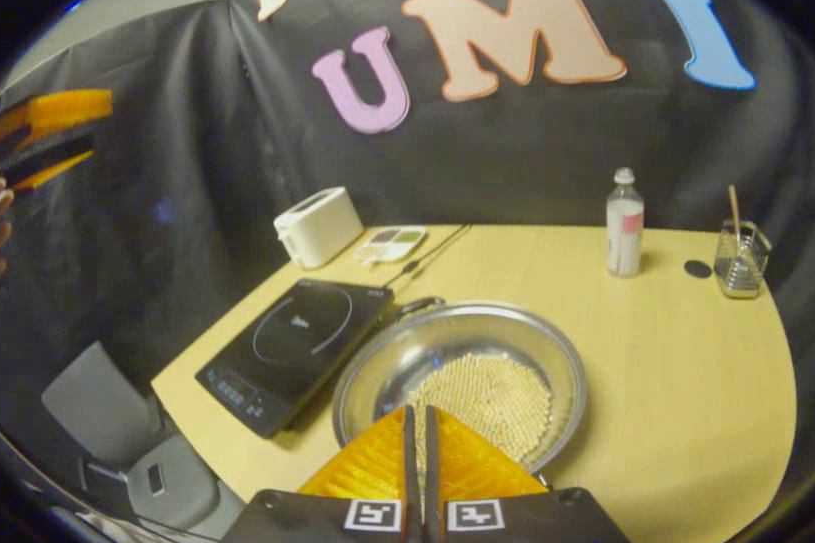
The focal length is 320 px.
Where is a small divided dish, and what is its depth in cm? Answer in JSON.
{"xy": [389, 242], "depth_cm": 79.1}
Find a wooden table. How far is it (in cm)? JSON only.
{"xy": [677, 381], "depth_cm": 28.3}
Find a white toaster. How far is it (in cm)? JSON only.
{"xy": [317, 224], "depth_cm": 76.3}
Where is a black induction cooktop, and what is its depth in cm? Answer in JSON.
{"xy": [297, 336], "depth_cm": 47.9}
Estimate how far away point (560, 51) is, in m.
0.392
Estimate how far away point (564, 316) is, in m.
0.451
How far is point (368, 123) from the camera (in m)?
0.705
